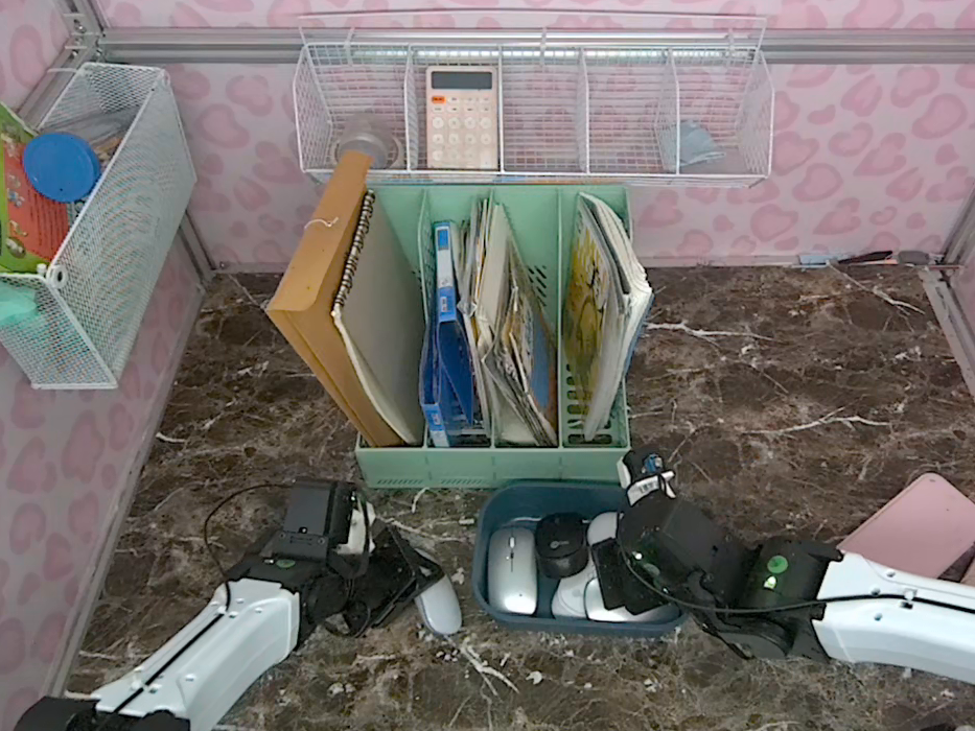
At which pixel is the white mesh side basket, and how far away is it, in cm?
(82, 334), 75.7 cm
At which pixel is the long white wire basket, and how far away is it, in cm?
(506, 95), 100.5 cm
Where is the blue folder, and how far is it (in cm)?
(448, 382), 95.2 cm
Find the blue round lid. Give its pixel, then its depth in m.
(65, 169), 0.760 m
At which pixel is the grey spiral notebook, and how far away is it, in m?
(380, 337), 0.858 m
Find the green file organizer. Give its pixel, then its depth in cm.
(529, 350), 93.7 cm
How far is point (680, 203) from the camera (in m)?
1.19
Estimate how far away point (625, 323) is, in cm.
86.2
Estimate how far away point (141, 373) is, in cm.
110.6
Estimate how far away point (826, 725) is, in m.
0.81
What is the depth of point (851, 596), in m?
0.54
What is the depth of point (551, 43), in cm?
94.4
